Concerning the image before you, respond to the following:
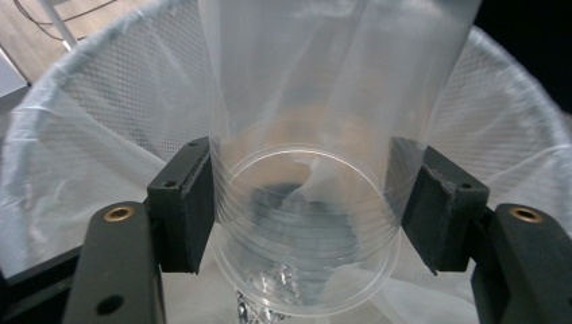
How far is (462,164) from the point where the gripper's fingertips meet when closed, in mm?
113

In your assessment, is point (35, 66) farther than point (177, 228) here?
Yes

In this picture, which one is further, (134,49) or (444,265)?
(134,49)

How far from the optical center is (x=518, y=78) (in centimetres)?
13.5

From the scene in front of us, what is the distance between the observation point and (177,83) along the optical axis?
0.651 feet

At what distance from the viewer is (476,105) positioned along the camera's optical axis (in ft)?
0.513

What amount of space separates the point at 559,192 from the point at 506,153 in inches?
1.39

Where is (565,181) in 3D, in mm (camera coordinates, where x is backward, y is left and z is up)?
(-109, -105, -7)

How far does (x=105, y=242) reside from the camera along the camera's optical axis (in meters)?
0.063

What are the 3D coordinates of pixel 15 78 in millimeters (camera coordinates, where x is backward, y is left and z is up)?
(-1303, 1211, 373)

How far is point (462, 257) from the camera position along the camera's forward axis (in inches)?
3.24

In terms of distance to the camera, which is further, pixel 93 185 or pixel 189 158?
pixel 93 185

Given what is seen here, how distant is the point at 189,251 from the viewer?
81 millimetres

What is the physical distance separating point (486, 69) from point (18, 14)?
242.5 cm

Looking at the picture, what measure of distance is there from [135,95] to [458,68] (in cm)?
19.0

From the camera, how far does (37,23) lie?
5.323 ft

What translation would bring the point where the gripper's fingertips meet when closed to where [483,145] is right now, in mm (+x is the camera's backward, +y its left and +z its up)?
(-43, -95, 11)

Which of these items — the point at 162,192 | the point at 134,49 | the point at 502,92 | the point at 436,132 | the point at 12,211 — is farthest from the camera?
the point at 436,132

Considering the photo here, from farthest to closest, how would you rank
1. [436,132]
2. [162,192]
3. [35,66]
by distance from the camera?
[35,66] → [436,132] → [162,192]

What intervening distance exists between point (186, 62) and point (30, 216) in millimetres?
129

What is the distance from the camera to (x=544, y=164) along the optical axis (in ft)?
0.382

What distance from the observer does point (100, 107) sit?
0.517 feet

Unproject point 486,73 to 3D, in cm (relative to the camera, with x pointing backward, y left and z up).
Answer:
(-14.9, -10.3, 4.6)

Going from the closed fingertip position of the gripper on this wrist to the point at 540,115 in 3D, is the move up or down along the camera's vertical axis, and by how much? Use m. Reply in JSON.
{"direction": "up", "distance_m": 0.022}

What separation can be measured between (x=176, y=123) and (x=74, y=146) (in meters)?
0.081

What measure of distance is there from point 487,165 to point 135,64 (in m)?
0.203

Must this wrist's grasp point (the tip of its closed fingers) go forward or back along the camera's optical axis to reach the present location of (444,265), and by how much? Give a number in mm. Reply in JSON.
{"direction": "back", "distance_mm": 28}
